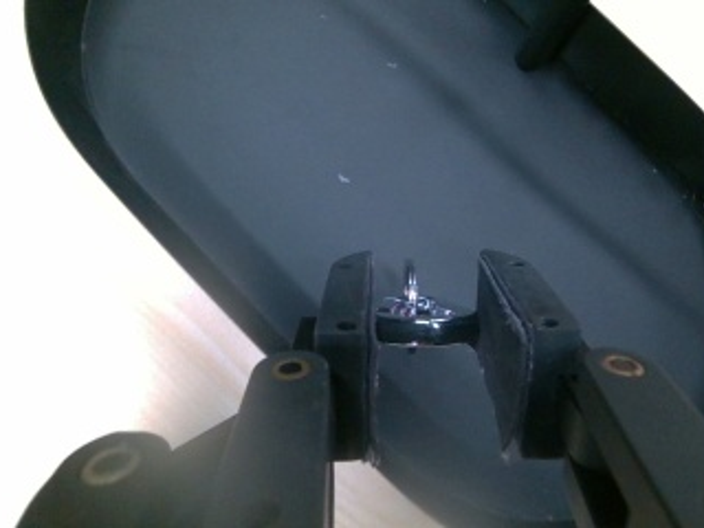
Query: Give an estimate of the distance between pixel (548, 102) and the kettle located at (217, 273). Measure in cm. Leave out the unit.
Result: Not in frame.
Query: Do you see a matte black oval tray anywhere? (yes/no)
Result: Yes.
